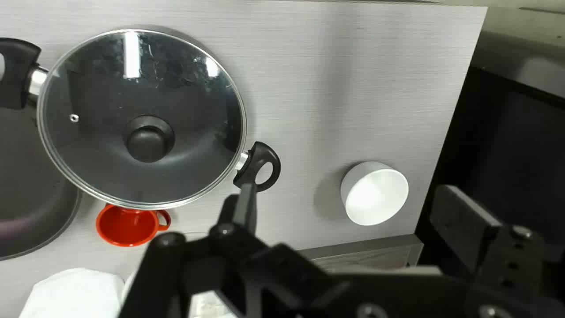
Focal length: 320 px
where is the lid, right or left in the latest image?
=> Left.
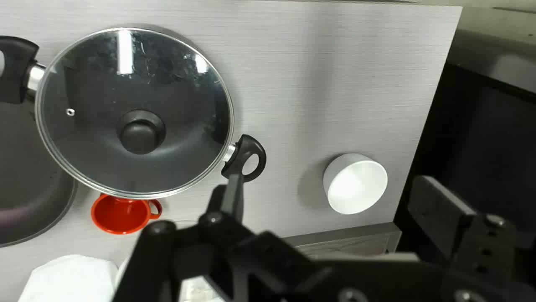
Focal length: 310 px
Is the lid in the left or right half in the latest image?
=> Left.
